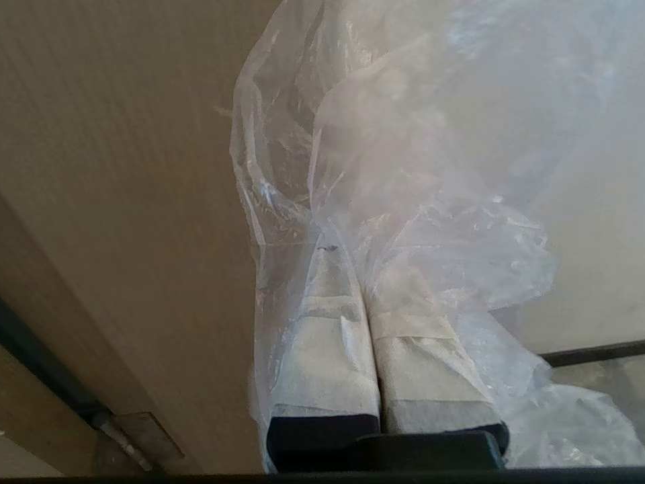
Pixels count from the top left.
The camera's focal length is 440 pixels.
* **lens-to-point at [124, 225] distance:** 27 centimeters
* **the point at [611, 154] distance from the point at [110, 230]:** 52 centimeters
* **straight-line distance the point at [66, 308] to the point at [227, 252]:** 14 centimeters
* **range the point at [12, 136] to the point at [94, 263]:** 10 centimeters
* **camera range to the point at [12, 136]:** 22 centimeters
